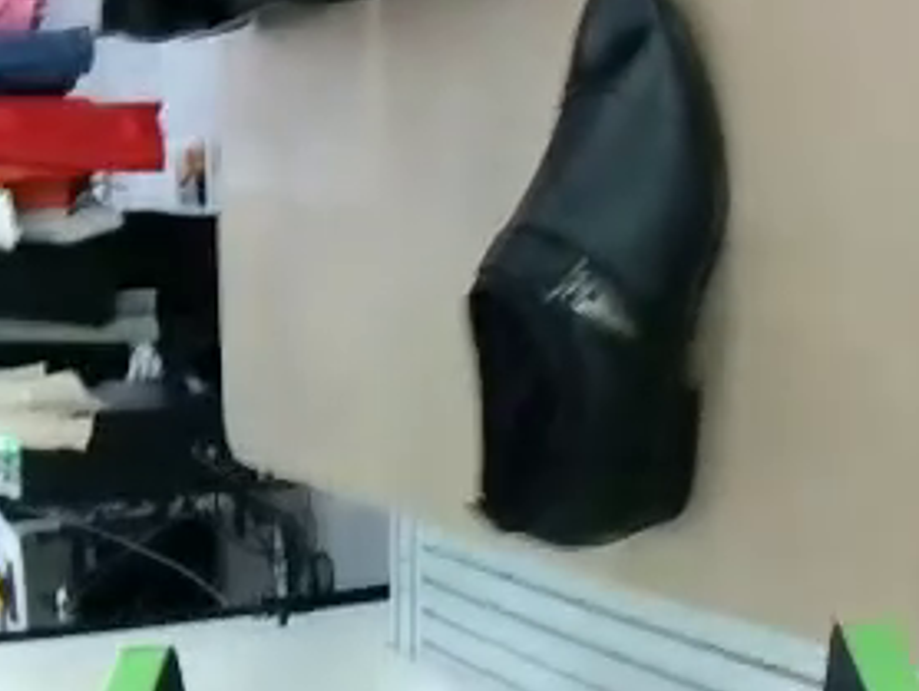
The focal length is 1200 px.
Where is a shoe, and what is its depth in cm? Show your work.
Pixel: (593, 279)
Opposite edges: (493, 243), (713, 271)
Size in the image = sqrt((713 - 493)**2 + (271 - 243)**2) = 222 px
Physical size ~ 10.3 cm
Depth = focal length * physical size / size in the image = 1200 * 10.3 / 222 = 55.7 cm
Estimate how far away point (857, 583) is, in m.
0.484
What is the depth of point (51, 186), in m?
2.111
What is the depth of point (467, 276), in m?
0.745
